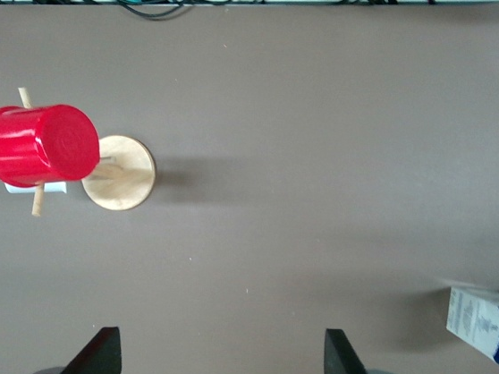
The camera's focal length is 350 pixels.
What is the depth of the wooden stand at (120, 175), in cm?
57.7
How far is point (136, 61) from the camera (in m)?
0.575
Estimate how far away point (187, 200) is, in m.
0.580
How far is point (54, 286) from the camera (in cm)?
59.9
